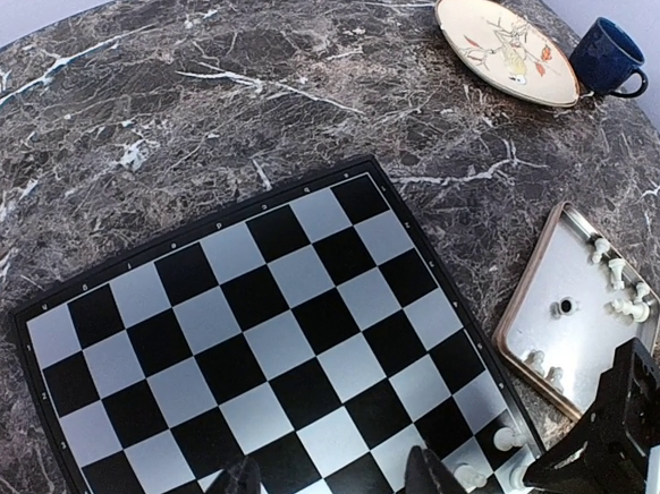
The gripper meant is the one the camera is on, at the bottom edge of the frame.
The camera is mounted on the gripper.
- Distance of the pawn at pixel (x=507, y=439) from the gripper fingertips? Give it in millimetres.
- 179mm.
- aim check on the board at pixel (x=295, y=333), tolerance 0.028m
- No.
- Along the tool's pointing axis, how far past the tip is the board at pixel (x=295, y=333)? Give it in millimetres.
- 126mm.
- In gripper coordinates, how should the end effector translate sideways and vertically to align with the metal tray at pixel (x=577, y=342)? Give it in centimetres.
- 20.9cm to the right and 8.5cm down.
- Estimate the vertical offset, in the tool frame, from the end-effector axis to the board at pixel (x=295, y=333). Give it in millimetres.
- 41mm down.
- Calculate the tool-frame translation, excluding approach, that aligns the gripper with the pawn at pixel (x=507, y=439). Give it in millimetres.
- 115mm to the right and 104mm down.
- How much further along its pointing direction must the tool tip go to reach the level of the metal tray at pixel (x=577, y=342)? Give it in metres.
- 0.163m.
